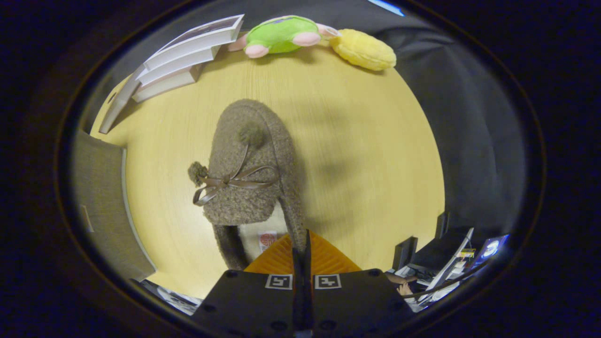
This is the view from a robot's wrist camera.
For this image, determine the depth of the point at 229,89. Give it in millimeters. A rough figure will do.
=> 193
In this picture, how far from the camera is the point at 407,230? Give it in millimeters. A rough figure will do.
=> 234
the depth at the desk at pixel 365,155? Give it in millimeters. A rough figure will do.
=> 228
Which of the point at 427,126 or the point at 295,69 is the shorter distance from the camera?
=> point at 295,69
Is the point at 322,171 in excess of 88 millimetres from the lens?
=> Yes
